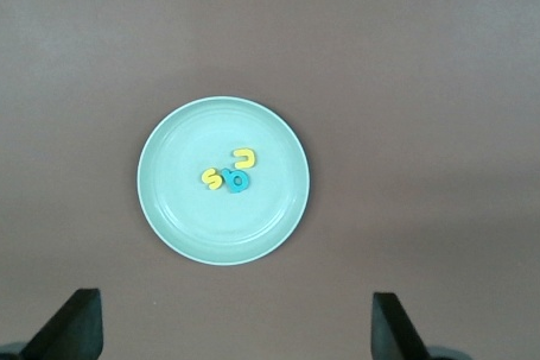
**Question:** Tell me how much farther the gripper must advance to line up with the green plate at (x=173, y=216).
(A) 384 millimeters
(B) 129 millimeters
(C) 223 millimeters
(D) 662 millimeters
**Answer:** (A) 384 millimeters

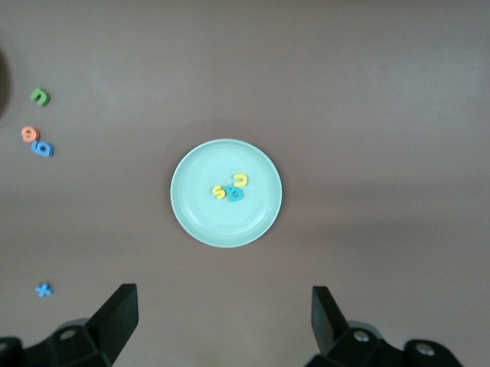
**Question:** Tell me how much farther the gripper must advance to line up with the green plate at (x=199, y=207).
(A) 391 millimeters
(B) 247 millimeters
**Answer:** (A) 391 millimeters

